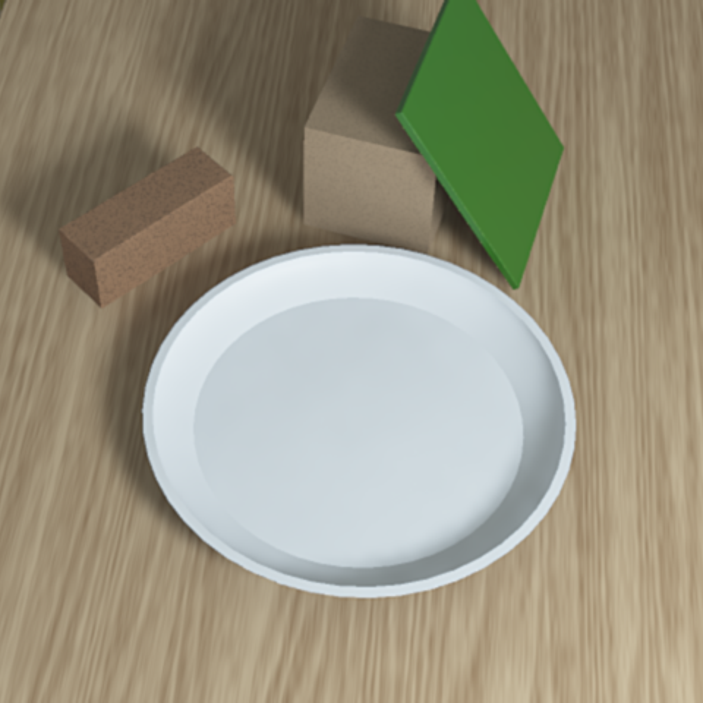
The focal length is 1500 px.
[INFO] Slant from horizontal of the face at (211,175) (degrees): 0°
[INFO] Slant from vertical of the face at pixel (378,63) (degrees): 90°
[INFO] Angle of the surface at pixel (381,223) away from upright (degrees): 0°
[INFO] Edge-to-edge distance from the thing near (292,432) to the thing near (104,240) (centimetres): 4 centimeters
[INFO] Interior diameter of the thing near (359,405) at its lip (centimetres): 19 centimeters
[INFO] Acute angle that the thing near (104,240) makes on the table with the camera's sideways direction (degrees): 43°
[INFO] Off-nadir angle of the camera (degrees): 38°
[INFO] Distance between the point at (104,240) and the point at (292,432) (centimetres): 13 centimeters
